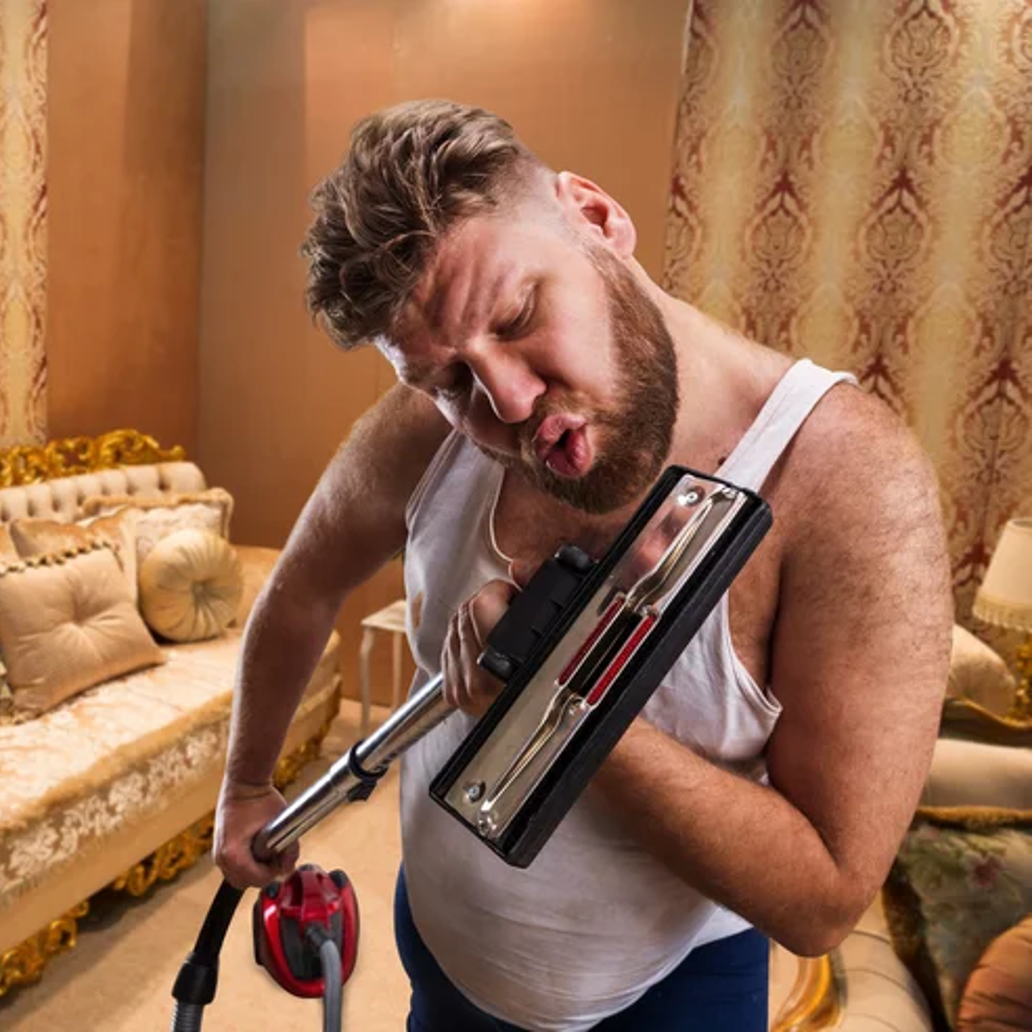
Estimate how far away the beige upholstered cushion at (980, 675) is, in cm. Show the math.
Edges: (956, 624), (1008, 713)
Actual span ≈ 28.3 cm
Span in pixels = √((1008 − 956)² + (713 − 624)²) = 103 px
Focal length ≈ 1040 px
Distance = focal length × actual span ÷ span in pixels = 1040 × 28.3 ÷ 103 = 285.7 cm
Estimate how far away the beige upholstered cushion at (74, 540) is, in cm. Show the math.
Edges: (12, 540), (138, 541)
Actual span ≈ 36.9 cm
Span in pixels = √((138 − 12)² + (541 − 540)²) = 126 px
Distance = focal length × actual span ÷ span in pixels = 1040 × 36.9 ÷ 126 = 304.6 cm
